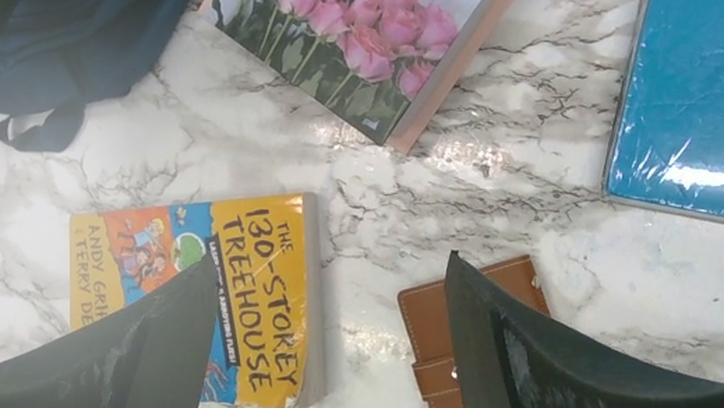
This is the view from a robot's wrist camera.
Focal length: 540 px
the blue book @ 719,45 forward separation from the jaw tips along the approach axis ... 5.5 inches
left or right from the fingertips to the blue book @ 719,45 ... right
